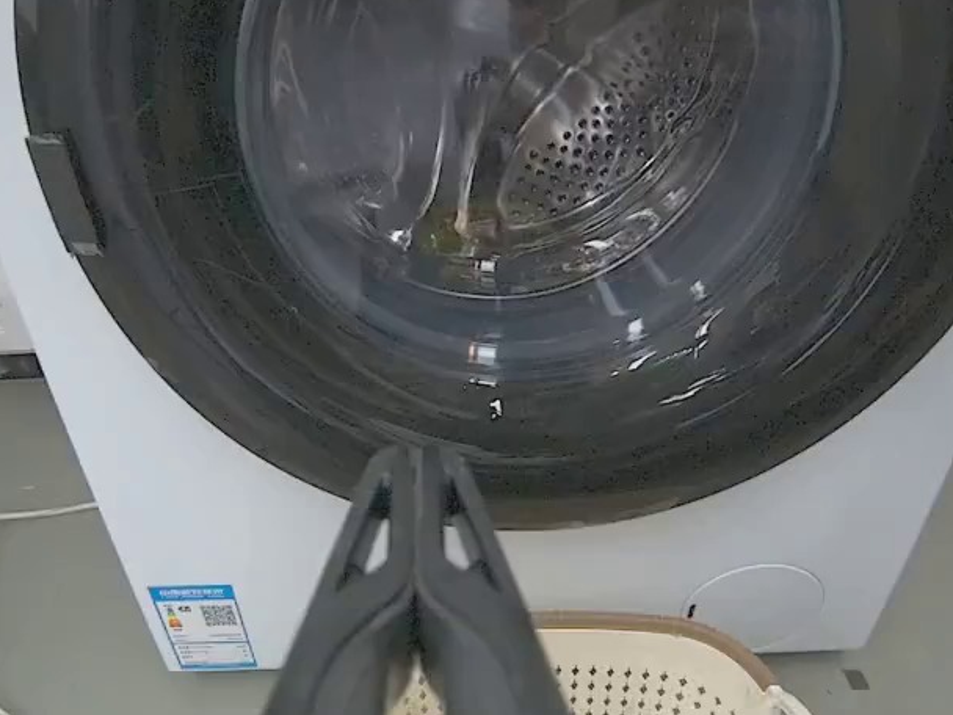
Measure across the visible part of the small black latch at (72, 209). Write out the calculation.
Actual size ~ 6.2 cm
Edges: (42, 133), (91, 255)
Size in the image = sqrt((91 - 42)**2 + (255 - 133)**2) = 131 px
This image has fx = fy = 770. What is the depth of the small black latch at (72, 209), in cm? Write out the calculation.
Depth = focal length * actual size / size in the image = 770 * 6.2 / 131 = 36.4 cm
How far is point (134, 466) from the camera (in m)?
0.526
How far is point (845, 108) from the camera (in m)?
0.387
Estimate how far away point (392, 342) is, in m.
0.487
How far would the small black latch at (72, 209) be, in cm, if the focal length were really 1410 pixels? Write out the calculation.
Depth = focal length * actual size / size in the image = 1410 * 6.2 / 131 = 66.7 cm
